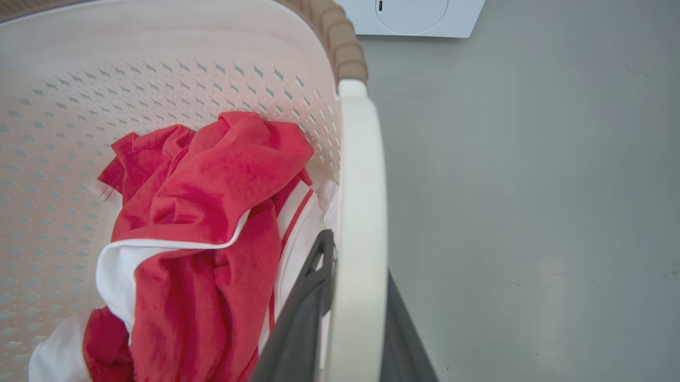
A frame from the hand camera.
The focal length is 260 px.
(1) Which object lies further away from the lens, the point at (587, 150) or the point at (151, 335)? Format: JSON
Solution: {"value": "point at (587, 150)"}
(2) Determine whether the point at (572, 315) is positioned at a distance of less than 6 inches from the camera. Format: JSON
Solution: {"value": false}
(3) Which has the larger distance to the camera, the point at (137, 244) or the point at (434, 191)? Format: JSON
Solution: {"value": "point at (434, 191)"}
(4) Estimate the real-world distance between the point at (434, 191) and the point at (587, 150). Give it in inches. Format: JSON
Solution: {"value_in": 5.1}
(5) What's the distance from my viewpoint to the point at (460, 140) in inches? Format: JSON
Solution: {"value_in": 9.1}
